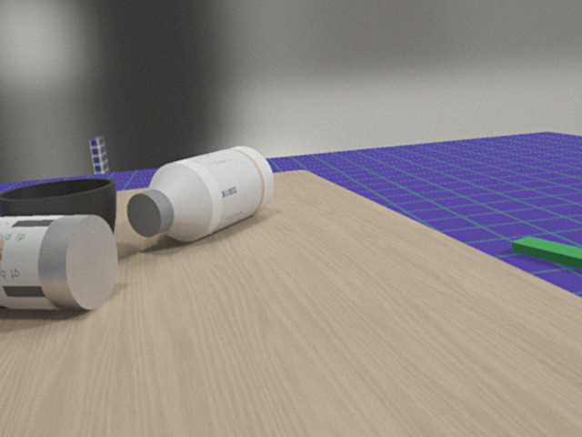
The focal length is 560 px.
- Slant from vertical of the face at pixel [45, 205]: 3 degrees
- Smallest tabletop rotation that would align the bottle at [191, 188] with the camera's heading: 30 degrees
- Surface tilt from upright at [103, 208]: 7 degrees
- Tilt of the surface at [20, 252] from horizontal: 60 degrees
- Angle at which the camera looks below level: 14 degrees
